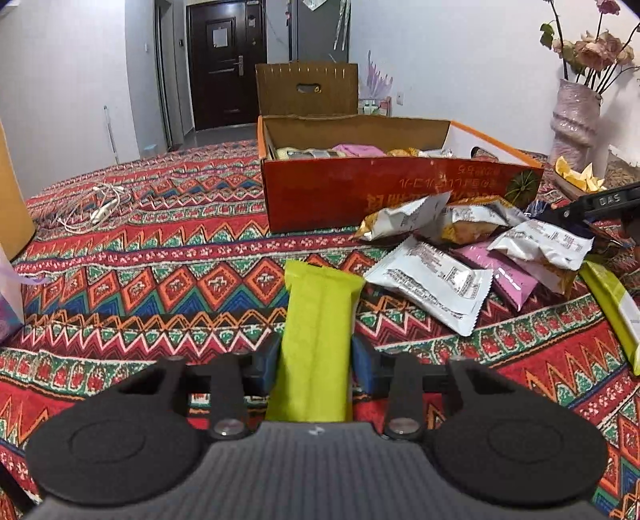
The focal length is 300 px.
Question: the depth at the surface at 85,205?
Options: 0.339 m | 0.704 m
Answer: 0.339 m

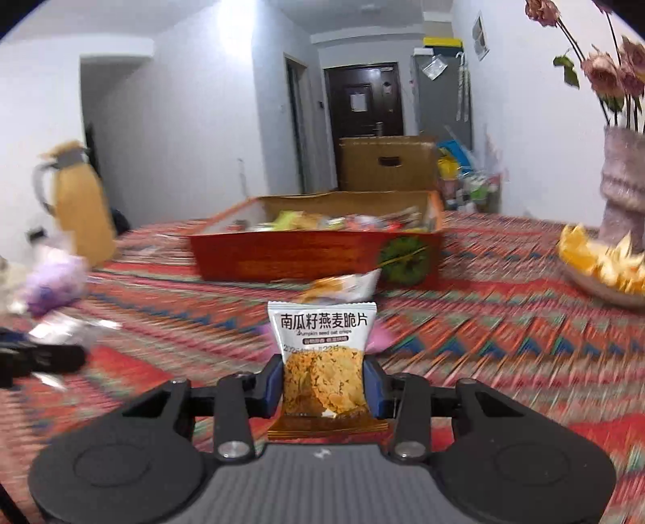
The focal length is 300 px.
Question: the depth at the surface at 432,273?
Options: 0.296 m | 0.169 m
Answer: 0.296 m

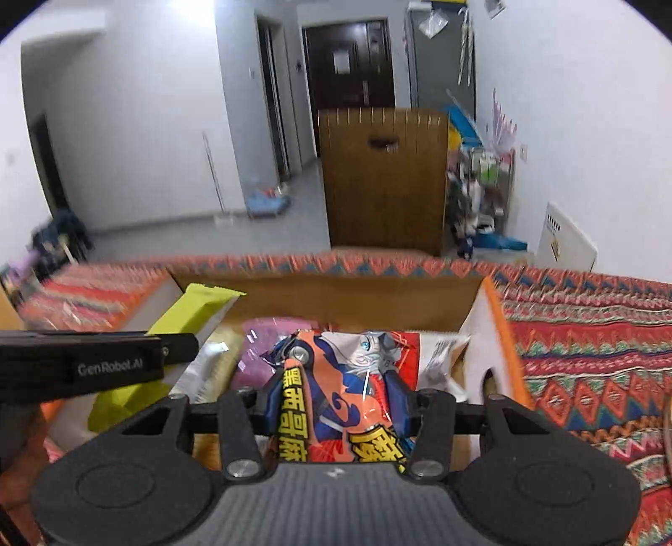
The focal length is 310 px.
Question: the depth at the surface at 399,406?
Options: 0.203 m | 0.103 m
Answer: 0.103 m

